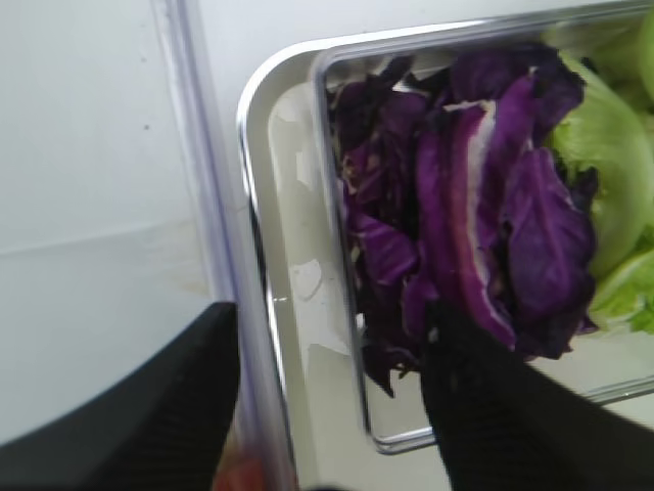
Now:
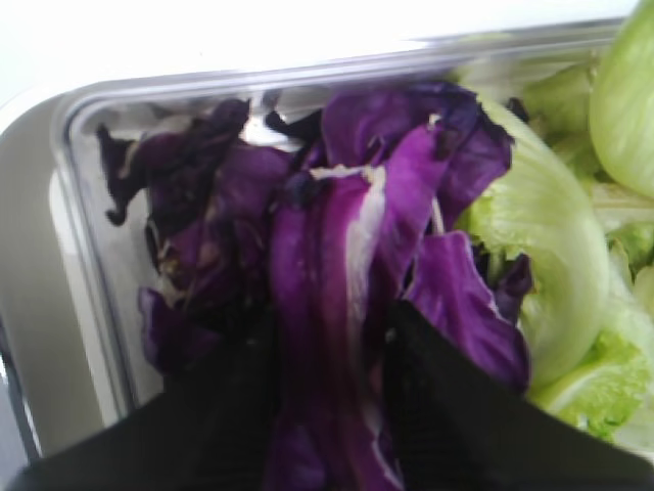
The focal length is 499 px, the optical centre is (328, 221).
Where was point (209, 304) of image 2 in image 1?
[373, 196]
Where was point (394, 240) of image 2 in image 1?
[503, 150]
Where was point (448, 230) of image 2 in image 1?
[536, 147]
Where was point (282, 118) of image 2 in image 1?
[416, 77]
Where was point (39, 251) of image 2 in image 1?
[264, 165]
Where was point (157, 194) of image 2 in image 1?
[341, 124]
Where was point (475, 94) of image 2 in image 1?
[557, 50]
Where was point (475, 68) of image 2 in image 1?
[558, 32]
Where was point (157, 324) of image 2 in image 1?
[347, 203]
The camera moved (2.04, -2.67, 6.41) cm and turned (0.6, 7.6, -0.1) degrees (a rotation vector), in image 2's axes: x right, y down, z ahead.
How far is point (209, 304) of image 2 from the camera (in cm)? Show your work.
Match in image 1: (373, 196)
Lens distortion: small
Corrected for the turn = (373, 196) rotated by (-0.6, -7.6, 0.1) degrees = (307, 201)
Disparity in y = 201 - 304 = -103 px
Pixels from centre = 201 - 221 = -20 px
Depth = (focal length · move down - pixels from centre · move ahead) / disparity = (499 · (-2.67) - (-20) · 6.41) / (-103) = (-1332.33 - (-128.2)) / (-103) = -1204.13 / (-103) = 11.7 cm
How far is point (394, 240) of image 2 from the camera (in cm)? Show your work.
Match in image 1: (503, 150)
Lens distortion: small
Corrected for the turn = (503, 150) rotated by (-0.6, -7.6, 0.1) degrees = (431, 158)
Disparity in y = 158 - 240 = -82 px
Pixels from centre = 158 - 221 = -63 px
Depth = (focal length · move down - pixels from centre · move ahead) / disparity = (499 · (-2.67) - (-63) · 6.41) / (-82) = (-1332.33 - (-403.83)) / (-82) = -928.5 / (-82) = 11.3 cm
